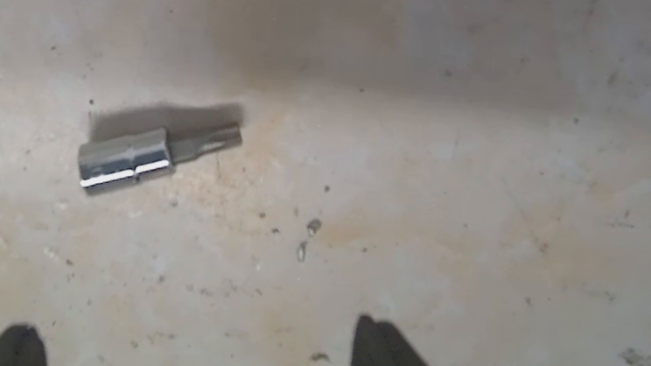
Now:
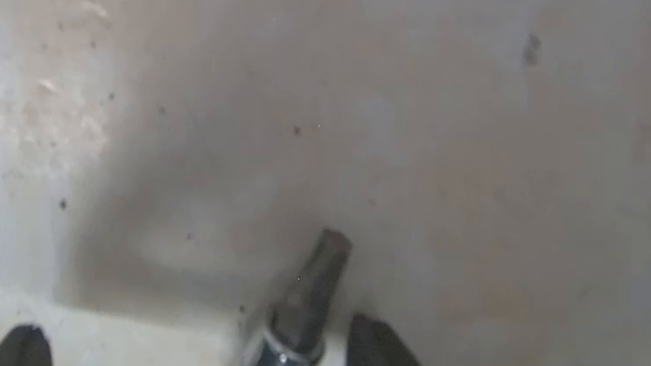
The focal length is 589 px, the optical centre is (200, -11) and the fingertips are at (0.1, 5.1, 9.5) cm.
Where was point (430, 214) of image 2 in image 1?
[207, 17]
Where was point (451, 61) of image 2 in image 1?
out of view
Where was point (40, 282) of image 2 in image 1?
out of view
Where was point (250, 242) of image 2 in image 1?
[95, 48]
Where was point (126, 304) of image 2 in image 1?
[9, 106]
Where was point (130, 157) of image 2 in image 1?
out of view
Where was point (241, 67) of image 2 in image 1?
out of view
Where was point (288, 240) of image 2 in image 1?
[120, 43]
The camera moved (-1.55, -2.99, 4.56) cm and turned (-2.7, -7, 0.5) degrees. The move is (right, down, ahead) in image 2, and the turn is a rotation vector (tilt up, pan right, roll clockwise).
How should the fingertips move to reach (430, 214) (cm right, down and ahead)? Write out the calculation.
In image 1: (207, 17)
Lens distortion: small
Without the rotation = (207, 17) rotated by (2.7, 7, -0.5) degrees = (280, -11)
Shift in y = -11 - 214 = -225 px
Pixels from centre = -11 - (-11) = 0 px
Depth = (focal length * move down - pixels from centre * move ahead) / shift = (589 * (-2.99) - 0 * 4.56) / (-225) = (-1761.11 - 0) / (-225) = -1761.11 / (-225) = 7.8 cm
Right of the camera: about 3.1 cm
Down from the camera: about 2.8 cm
Offset = (right, down, depth) - fingertips = (3.1, 2.8, 7.8) - (0.1, 5.1, 9.5) = (3.0, -2.3, -1.7) cm
Would closing now pinch that exact spot? no
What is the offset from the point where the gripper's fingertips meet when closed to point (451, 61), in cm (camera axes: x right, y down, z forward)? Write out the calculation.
In image 1: out of view, so can't triangulate
Depth: about 7.7 cm
Right of the camera = (x - centre x) * depth / focal length = (451 - 200) * 7.7 / 589 = 3.3 cm
Down from the camera = (y - centre y) * depth / focal length = (61 - (-11)) * 7.7 / 589 = 0.9 cm
Offset = (right, down, depth) - fingertips = (3.3, 0.9, 7.7) - (0.1, 5.1, 9.5) = (3.2, -4.2, -1.8) cm
Would closing now pinch that exact spot? no
